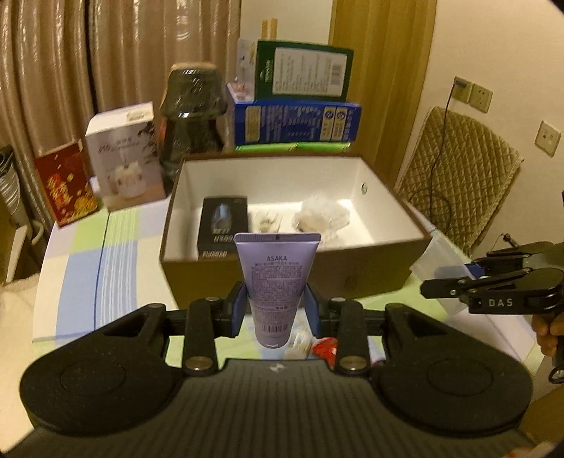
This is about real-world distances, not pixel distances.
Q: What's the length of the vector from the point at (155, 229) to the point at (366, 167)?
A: 41.6 cm
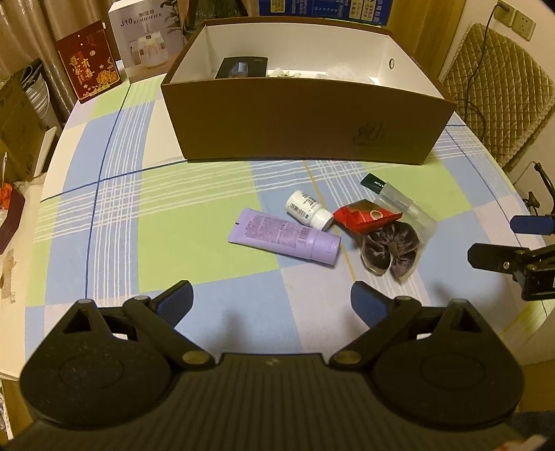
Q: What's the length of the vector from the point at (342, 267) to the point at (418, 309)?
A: 17.5 cm
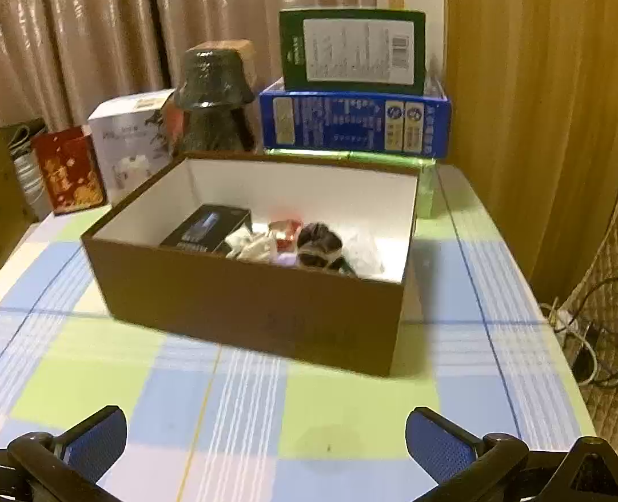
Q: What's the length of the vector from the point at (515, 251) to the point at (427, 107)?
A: 54.9 cm
